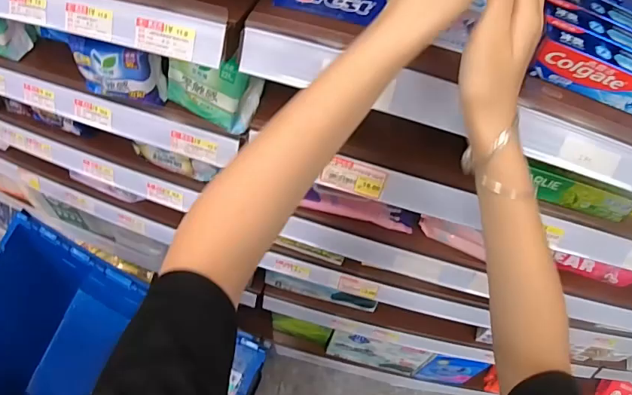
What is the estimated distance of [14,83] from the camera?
1.839 feet

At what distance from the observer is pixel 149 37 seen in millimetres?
396

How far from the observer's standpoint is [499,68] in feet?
0.87

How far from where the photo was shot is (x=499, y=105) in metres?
0.28

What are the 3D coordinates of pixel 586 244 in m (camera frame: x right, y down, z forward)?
(0.322, 0.061, 0.488)

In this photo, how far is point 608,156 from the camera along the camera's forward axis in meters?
0.36

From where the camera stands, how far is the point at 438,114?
372 millimetres

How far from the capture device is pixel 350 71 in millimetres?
270

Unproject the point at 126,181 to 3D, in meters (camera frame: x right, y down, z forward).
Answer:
(-0.308, -0.022, 0.709)

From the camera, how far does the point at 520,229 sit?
328 mm

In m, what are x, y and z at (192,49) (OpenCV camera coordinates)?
(-0.112, -0.131, 0.393)

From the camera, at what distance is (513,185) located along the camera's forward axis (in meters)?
0.32
